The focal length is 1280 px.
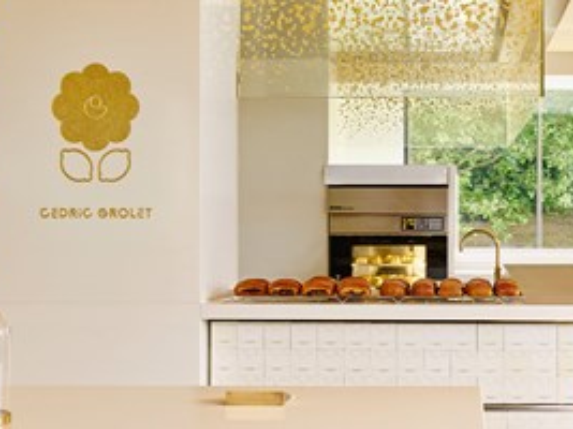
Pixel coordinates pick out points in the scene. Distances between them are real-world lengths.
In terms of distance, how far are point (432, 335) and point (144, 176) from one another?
1.23m

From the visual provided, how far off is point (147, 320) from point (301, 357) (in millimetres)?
599

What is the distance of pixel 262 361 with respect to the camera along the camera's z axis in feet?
15.8

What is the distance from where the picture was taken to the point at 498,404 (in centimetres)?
467

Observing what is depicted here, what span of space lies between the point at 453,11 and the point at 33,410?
304cm

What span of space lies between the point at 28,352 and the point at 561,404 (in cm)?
200

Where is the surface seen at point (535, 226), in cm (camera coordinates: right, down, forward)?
(189, 9, 959)

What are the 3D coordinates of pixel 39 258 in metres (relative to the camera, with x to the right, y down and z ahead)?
(-0.92, 0.17, 4.93)

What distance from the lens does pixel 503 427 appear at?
4.65 meters

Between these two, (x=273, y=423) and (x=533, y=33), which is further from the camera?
(x=533, y=33)

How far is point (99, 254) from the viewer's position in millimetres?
4903

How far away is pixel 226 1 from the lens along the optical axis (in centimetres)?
508

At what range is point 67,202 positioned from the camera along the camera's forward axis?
4.91m

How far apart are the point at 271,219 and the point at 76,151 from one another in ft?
8.93

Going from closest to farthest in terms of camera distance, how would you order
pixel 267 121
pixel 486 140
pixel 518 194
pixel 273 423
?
pixel 273 423 → pixel 486 140 → pixel 267 121 → pixel 518 194

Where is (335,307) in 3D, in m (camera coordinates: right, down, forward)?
(0.18, 0.35, 4.73)

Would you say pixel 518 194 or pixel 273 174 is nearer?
pixel 273 174

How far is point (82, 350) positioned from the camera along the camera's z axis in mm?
4897

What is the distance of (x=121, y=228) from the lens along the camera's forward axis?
4.89 metres

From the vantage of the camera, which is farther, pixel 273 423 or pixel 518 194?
pixel 518 194

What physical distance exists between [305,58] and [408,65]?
425 mm

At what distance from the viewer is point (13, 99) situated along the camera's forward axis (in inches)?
193

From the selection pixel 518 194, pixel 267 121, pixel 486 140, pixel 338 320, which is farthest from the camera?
pixel 518 194
